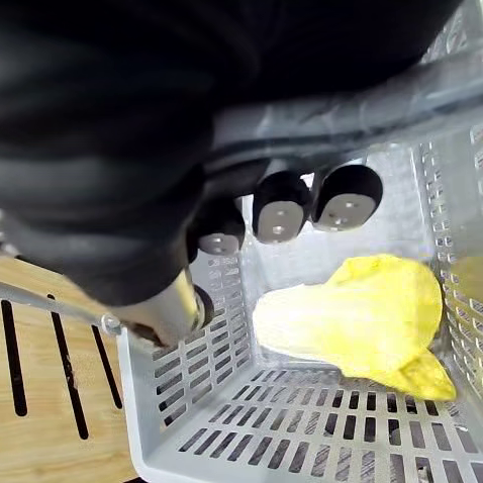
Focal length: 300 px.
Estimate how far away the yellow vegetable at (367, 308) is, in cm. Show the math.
Real size ≈ 12.2 cm
Edge pixels: (348, 376), (383, 255)
Size in the image = √((383 − 348)² + (376 − 255)²) = 126 px
Depth = focal length × real size / size in the image = 300 × 12.2 / 126 = 29.0 cm
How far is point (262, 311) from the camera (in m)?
0.361
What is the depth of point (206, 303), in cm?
12.9
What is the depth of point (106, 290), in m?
0.077
